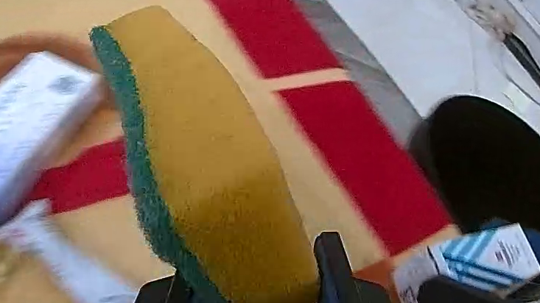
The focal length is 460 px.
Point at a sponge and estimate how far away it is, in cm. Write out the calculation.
Position in the image: (206, 165)
Endpoints: (135, 205), (275, 149)
Span in the image = √((275 - 135)² + (205 - 149)²) = 151 px
True span ≈ 2.8 cm
Depth = focal length · true span / span in the image = 460 · 2.8 / 151 = 8.5 cm
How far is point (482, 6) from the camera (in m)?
1.570
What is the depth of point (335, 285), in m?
0.096
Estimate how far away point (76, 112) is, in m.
0.235
